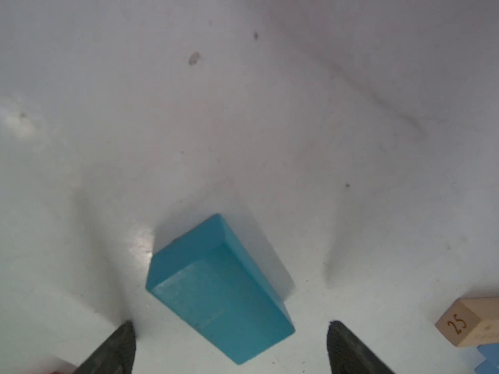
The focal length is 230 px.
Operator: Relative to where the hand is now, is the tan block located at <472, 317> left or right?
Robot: right
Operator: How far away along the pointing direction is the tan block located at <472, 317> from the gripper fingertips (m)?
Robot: 0.027
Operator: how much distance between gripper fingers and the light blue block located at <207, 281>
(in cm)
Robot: 3.3
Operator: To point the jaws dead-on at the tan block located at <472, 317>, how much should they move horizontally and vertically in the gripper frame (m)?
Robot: right 0.148 and down 0.028
